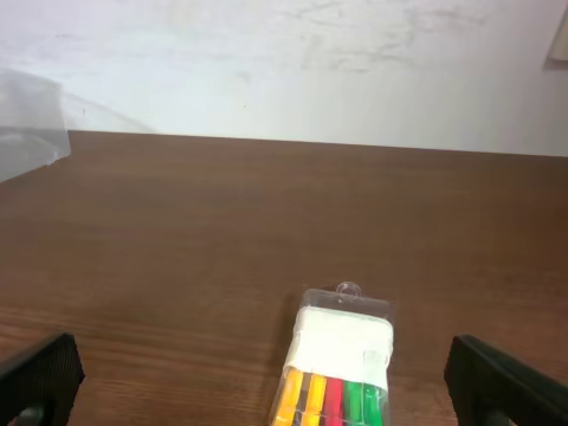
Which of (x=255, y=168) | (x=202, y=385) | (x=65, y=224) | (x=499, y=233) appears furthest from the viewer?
(x=255, y=168)

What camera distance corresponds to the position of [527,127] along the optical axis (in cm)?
59.4

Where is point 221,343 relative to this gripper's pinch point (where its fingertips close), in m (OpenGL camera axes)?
(-0.041, -0.065, -0.194)

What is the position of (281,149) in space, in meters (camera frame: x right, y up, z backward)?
(-0.006, 0.097, -0.587)

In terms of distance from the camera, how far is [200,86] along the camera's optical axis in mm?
575

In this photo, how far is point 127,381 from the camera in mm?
257

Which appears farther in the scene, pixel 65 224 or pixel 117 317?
pixel 65 224

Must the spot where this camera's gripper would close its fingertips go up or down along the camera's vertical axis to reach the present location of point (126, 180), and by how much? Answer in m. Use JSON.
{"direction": "up", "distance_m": 0.077}

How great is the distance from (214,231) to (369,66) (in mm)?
335

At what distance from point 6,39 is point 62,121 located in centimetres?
13.6

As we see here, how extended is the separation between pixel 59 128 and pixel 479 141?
0.68m

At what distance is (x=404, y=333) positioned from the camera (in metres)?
0.31

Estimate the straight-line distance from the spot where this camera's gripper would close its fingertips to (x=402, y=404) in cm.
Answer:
20.7

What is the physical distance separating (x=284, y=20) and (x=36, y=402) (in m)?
0.54

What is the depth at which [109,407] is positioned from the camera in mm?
242

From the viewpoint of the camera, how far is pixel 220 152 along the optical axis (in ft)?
1.88

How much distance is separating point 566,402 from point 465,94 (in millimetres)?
587

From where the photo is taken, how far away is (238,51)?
21.51 inches

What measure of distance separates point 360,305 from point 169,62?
0.45 metres

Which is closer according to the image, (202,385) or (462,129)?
(202,385)

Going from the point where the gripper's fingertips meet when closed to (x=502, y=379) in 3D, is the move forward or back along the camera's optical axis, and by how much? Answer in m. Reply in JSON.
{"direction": "back", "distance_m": 0.019}

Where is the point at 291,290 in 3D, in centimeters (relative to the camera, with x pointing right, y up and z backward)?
(0.6, -6.8, -34.1)

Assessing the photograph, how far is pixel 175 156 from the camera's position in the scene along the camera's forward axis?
1.805 ft

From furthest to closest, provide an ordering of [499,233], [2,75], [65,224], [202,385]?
[2,75]
[499,233]
[65,224]
[202,385]

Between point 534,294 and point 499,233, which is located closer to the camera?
point 534,294

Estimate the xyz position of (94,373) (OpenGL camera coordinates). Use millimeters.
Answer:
(-134, -113, -260)

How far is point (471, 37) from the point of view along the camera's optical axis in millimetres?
528
